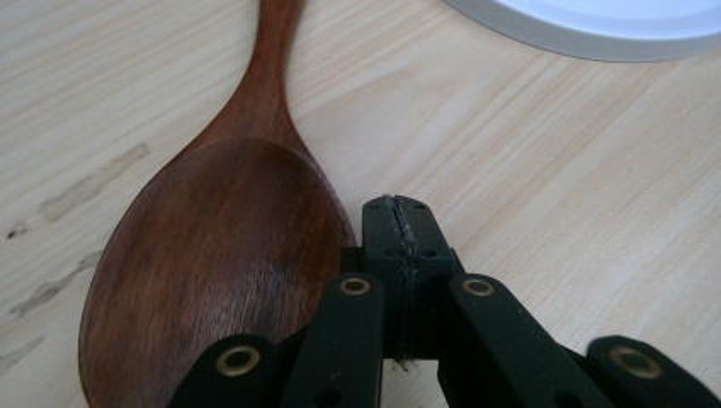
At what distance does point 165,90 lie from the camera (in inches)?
5.45

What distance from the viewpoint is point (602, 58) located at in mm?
152

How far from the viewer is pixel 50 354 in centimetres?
10.8

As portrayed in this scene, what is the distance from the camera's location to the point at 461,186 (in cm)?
13.2

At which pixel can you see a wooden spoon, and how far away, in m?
(213, 279), 0.092 m

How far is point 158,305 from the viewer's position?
90 millimetres

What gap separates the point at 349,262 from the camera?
86mm

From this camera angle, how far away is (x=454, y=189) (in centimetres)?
13.2

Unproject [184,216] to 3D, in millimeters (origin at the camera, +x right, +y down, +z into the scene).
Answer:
(-46, 3, 97)

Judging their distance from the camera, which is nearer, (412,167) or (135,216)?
(135,216)

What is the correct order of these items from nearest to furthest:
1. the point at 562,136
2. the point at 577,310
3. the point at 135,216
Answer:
the point at 135,216
the point at 577,310
the point at 562,136

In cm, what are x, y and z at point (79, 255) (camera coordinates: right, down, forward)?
(-9.0, 1.7, 11.7)

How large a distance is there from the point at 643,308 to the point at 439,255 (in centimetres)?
9.2

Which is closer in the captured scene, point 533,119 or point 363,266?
point 363,266

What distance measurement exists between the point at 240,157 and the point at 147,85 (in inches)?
2.54

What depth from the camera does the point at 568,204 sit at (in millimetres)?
132

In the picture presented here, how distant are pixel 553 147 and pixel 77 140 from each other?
0.174m

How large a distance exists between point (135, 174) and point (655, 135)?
0.195 metres
